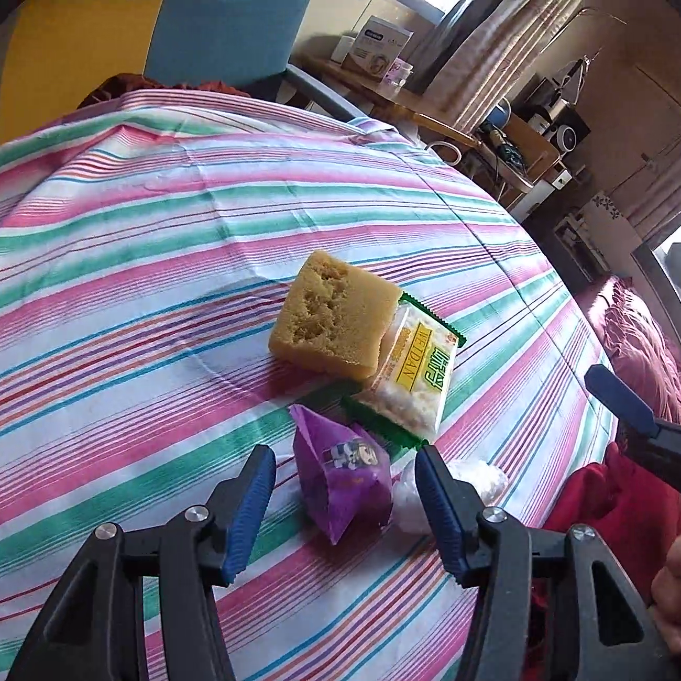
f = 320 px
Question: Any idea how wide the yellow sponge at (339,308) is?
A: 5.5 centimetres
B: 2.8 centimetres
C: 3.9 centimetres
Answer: A

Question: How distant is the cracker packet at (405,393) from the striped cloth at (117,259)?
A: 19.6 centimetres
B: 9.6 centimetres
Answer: A

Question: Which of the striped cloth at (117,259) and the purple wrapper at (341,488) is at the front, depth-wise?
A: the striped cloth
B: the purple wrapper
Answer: B

